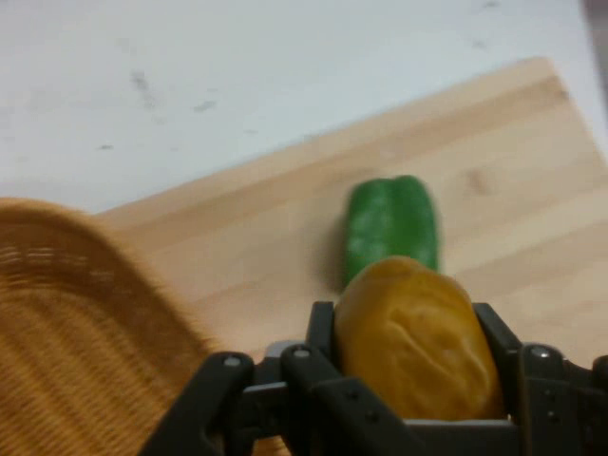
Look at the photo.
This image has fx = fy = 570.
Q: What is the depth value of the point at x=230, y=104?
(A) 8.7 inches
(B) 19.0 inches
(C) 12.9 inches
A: B
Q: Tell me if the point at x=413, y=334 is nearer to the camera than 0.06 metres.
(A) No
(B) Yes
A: A
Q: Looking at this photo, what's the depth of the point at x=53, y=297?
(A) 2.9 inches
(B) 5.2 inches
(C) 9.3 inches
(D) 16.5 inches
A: D
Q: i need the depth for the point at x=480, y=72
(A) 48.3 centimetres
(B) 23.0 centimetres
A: A
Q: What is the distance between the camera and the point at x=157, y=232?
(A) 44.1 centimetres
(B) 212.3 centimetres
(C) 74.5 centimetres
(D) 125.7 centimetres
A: A
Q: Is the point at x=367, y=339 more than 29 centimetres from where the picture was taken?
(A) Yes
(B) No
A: B
